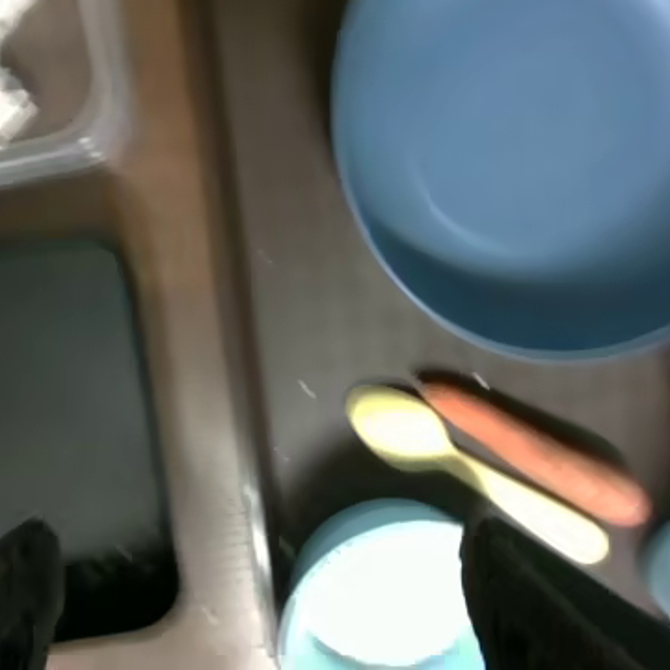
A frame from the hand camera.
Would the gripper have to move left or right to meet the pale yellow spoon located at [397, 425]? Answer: My answer: right.
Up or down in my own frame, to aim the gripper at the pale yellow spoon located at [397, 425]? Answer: It's down in the gripper's frame.
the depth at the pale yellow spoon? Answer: 11.7 inches, roughly.
